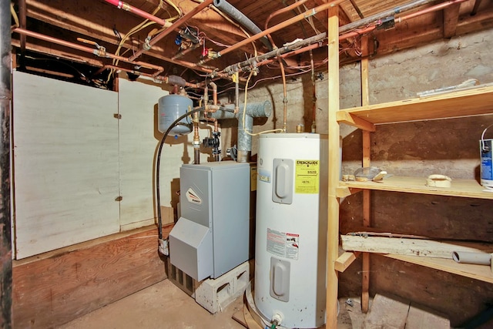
Along its longest axis, the white furnace cabinet located at (211, 219) measures 2.8 feet.
The width across the white furnace cabinet located at (211, 219) works out to 1.6 feet.
Measured end to end, the wooden beam located at (366, 191) is approximately 6.2 feet.
